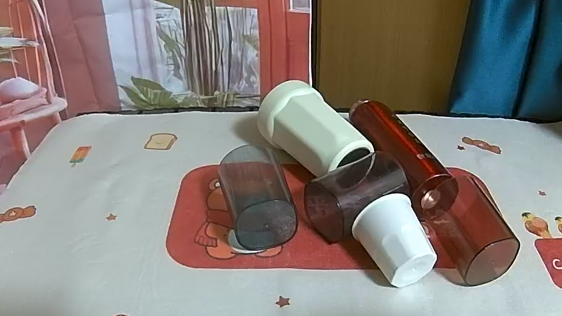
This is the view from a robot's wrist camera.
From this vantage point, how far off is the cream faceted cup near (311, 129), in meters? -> Approx. 0.481 m
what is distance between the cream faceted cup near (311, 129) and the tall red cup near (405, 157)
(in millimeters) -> Approx. 106 mm
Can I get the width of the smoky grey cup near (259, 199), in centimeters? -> Approx. 5.7 cm
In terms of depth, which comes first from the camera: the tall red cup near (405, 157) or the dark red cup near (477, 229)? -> The dark red cup
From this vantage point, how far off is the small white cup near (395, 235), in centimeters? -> Approx. 36.9 cm
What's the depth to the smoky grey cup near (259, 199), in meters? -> Approx. 0.402 m
